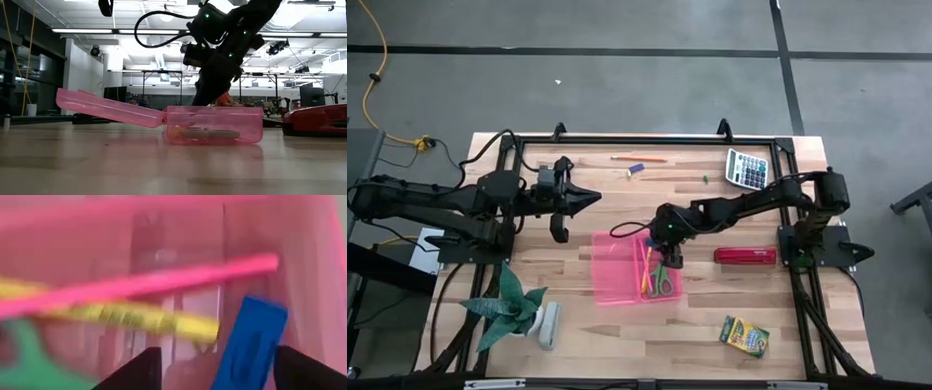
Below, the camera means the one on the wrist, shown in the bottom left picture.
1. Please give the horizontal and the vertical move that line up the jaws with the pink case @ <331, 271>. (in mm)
51 mm to the right, 17 mm up
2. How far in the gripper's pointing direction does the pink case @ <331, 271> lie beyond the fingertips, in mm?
approximately 46 mm
